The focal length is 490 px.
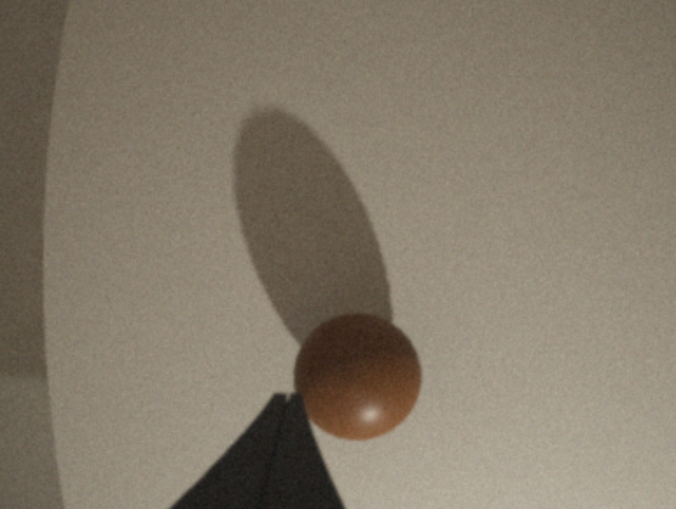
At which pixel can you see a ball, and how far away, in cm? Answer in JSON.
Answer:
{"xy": [357, 376], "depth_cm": 21.7}

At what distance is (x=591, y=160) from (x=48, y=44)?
1561 mm

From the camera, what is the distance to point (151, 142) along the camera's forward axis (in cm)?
31.9

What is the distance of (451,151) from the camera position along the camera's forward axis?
29.1cm

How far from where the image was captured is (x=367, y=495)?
0.891 ft

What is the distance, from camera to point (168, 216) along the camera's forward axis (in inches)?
12.20

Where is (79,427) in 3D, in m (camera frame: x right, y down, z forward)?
(-0.183, 0.124, 0.301)

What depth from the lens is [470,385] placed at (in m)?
0.272

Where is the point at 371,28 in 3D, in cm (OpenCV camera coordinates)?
(2.3, -15.2, 30.8)

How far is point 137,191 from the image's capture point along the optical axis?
0.315 m

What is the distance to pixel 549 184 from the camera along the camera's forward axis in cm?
28.0

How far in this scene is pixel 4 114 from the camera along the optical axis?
4.076ft
